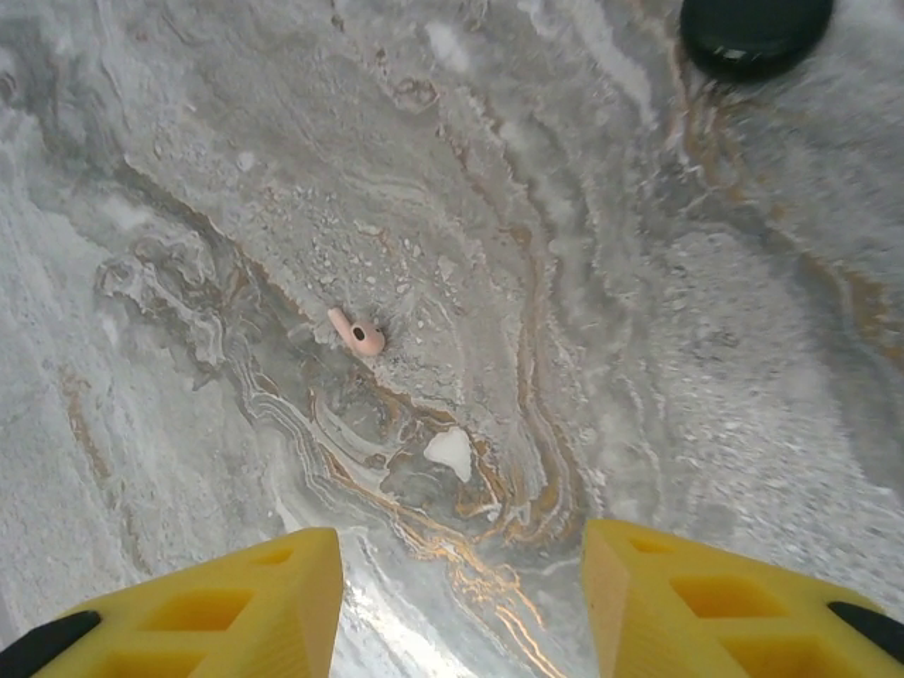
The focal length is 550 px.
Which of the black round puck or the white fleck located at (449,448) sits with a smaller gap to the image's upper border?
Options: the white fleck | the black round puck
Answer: the black round puck
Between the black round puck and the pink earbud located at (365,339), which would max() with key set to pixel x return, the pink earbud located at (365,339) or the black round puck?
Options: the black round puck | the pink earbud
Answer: the black round puck
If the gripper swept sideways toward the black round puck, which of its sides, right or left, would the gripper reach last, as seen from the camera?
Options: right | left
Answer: right
